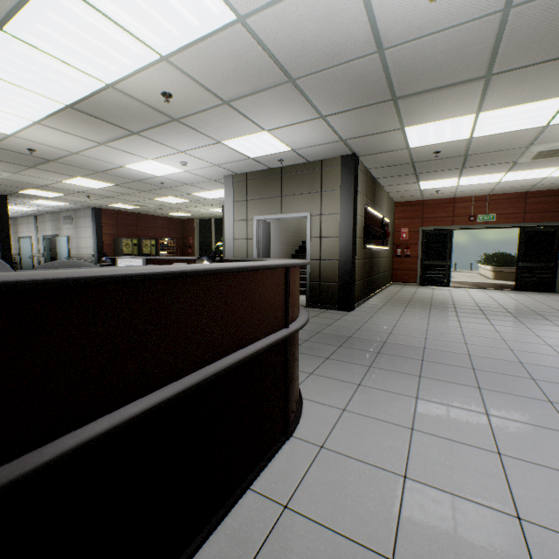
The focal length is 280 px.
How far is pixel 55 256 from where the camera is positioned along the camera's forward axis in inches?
645

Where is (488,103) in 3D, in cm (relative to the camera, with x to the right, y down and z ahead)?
(284, -239, 379)

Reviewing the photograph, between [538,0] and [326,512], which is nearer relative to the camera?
[326,512]

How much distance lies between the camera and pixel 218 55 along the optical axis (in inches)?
114

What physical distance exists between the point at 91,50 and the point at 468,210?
1120cm

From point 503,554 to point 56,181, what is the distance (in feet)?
35.4

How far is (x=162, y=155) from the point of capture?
5.89m

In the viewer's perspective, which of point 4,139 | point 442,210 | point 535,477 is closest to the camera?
point 535,477

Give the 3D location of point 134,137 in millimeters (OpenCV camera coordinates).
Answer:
(-2577, -2515, 4953)

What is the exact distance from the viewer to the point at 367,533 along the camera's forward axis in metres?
1.27

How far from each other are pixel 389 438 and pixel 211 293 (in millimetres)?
1638

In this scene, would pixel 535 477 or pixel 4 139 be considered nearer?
pixel 535 477

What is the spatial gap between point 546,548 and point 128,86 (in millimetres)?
5145

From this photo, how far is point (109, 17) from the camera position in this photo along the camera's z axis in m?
2.44

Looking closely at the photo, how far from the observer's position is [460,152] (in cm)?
562

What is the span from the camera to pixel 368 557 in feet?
3.82

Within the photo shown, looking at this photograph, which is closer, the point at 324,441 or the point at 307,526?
the point at 307,526

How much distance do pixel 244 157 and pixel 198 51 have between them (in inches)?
125

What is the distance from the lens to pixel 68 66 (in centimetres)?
307

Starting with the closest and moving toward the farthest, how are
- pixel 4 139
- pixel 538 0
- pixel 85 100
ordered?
pixel 538 0
pixel 85 100
pixel 4 139

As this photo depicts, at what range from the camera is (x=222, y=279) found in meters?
1.26

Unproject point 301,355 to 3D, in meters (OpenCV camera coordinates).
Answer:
(0.28, 0.94, 3.48)

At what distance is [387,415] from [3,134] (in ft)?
23.6
